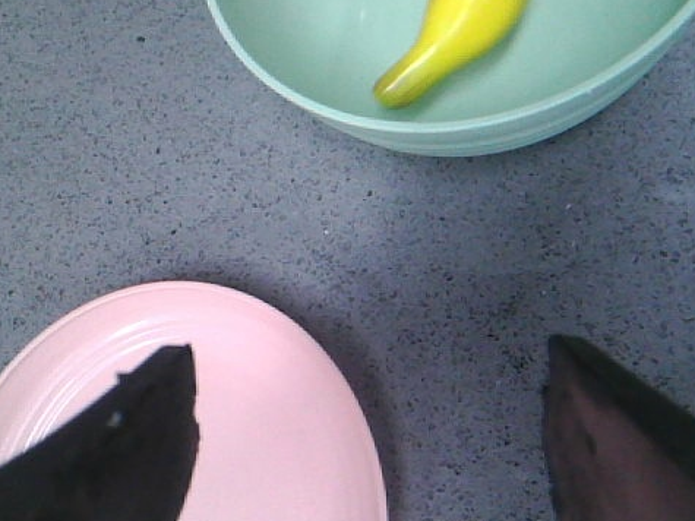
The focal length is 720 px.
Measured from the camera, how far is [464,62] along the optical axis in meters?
0.292

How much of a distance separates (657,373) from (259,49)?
19.1 cm

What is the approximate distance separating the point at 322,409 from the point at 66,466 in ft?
0.717

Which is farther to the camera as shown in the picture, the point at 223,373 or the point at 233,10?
the point at 223,373

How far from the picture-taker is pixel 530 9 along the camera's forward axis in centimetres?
31.4

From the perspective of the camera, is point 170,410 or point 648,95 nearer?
point 170,410

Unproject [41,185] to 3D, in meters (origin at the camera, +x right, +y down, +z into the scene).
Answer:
(-0.157, -0.039, 0.376)

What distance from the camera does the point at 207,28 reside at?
373mm

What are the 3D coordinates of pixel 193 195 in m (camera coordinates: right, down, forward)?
(-0.074, -0.032, 0.349)

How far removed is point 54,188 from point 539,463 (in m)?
0.267

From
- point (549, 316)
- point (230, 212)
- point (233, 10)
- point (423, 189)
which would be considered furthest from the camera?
point (230, 212)

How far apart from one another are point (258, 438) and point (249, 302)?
5.8cm

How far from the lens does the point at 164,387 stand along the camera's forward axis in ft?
0.333

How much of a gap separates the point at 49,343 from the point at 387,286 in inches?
5.90

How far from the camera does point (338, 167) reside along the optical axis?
1.085 feet

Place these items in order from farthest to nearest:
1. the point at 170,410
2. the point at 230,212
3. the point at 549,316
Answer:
the point at 230,212, the point at 549,316, the point at 170,410

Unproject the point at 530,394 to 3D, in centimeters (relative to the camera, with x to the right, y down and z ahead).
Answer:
(7.1, 5.2, 28.4)

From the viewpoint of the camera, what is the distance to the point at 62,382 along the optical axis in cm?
33.0

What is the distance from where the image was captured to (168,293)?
311 mm

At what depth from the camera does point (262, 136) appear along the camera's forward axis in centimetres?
34.6

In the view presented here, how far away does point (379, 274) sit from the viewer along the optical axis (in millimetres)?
313

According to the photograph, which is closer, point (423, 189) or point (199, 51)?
point (423, 189)

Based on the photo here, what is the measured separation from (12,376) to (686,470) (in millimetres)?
309
